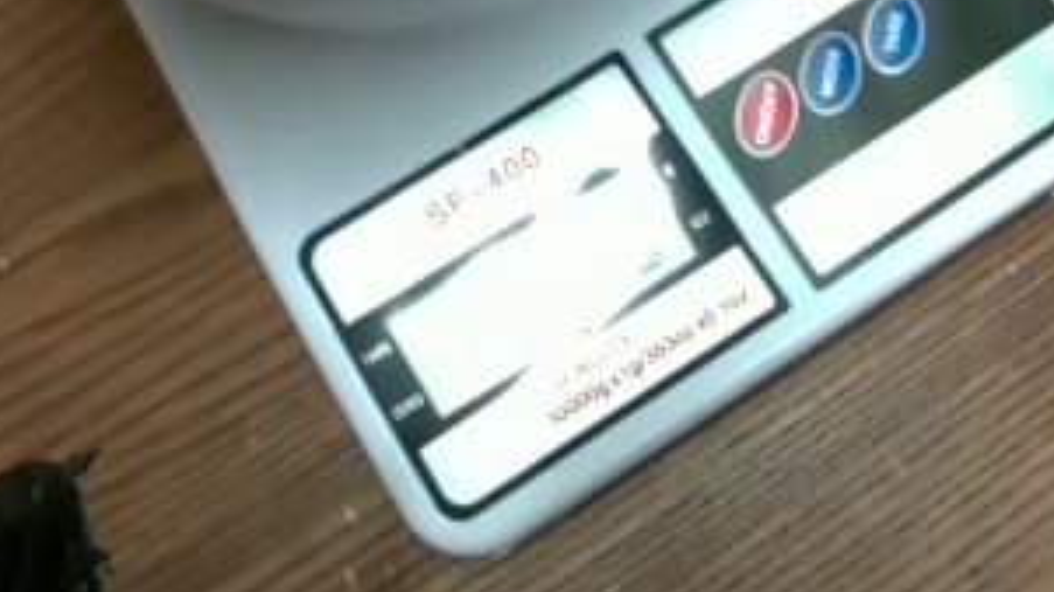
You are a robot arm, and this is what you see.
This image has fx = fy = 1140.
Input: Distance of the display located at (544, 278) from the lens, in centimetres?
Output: 19.8 centimetres
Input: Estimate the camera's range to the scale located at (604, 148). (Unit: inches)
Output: 8.1 inches
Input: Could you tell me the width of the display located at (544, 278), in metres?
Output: 0.067 metres
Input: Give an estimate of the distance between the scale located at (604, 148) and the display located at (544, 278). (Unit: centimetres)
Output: 2.5 centimetres
